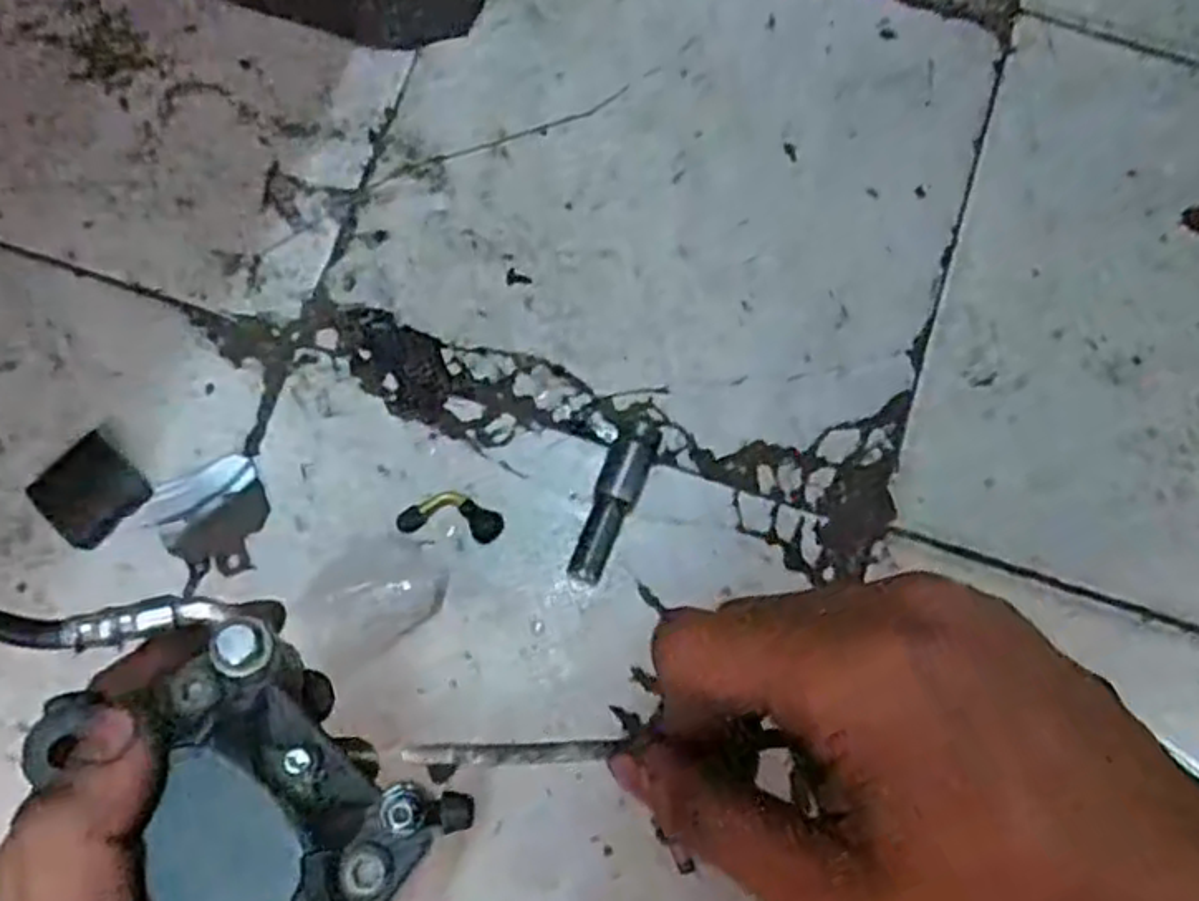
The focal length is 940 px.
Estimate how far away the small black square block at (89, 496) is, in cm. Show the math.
Edges: (52, 527), (129, 458)
Actual size ≈ 4.9 cm
Size in pixels = √((129 − 52)² + (527 − 458)²) = 103 px
Distance = focal length × actual size / size in pixels = 940 × 4.9 / 103 = 44.7 cm
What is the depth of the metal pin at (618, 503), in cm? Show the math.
Edges: (647, 422), (579, 580)
Actual size ≈ 8.2 cm
Size in pixels = √((647 − 579)² + (580 − 422)²) = 172 px
Distance = focal length × actual size / size in pixels = 940 × 8.2 / 172 = 44.8 cm
